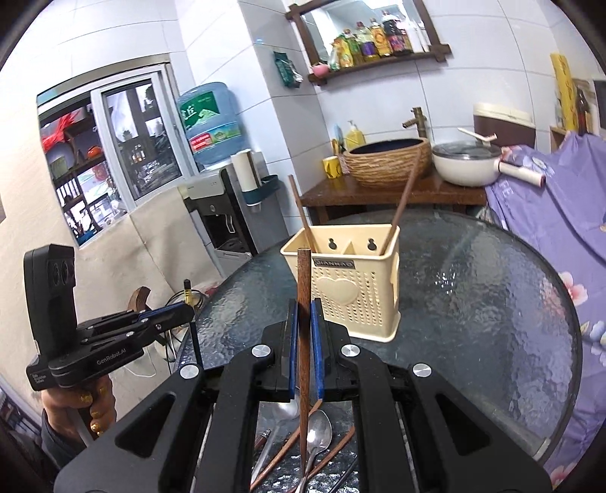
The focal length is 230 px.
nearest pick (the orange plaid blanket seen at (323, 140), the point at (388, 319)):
Not in view.
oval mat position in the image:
No oval mat in this image.
